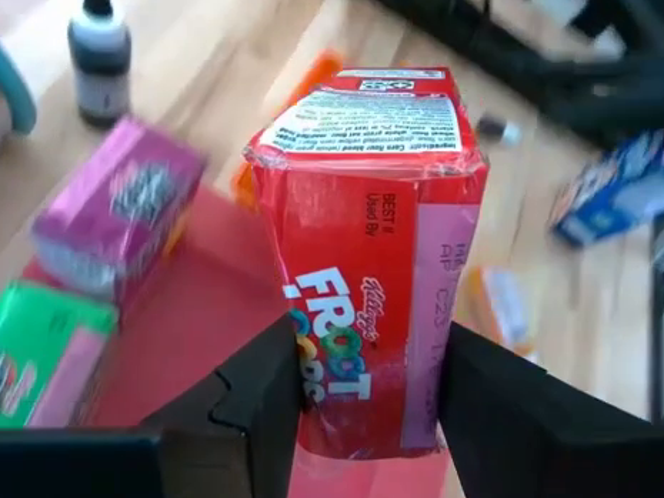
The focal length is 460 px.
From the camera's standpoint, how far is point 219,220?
11.39 inches

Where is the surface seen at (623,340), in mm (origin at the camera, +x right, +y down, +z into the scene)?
(290, 91, 461)

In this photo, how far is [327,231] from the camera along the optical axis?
0.077m

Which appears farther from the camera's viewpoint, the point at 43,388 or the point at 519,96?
the point at 519,96

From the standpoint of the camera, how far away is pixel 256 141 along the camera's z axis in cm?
8.2

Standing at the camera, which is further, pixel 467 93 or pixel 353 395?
pixel 467 93

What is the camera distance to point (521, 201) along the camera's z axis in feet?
1.555

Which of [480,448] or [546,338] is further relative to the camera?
[546,338]

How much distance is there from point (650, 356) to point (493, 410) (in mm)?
501

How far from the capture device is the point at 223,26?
1.322 feet

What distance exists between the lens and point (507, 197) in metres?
0.467

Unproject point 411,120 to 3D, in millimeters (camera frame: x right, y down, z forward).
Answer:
(15, -25, 89)

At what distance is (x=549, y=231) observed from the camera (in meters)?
0.474

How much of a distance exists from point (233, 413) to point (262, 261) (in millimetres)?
258

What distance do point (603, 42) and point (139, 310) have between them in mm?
694

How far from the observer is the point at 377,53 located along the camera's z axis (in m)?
0.467

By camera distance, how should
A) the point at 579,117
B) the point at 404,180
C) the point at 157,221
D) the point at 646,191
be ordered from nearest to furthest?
the point at 404,180 → the point at 579,117 → the point at 157,221 → the point at 646,191

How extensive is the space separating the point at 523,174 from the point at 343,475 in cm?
35.0

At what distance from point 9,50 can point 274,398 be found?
370 millimetres

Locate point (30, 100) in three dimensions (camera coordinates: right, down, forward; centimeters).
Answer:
(-16.9, -8.3, 25.5)

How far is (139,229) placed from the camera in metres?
0.188

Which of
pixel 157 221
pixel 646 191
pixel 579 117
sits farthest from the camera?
pixel 646 191

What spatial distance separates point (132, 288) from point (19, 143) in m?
0.165
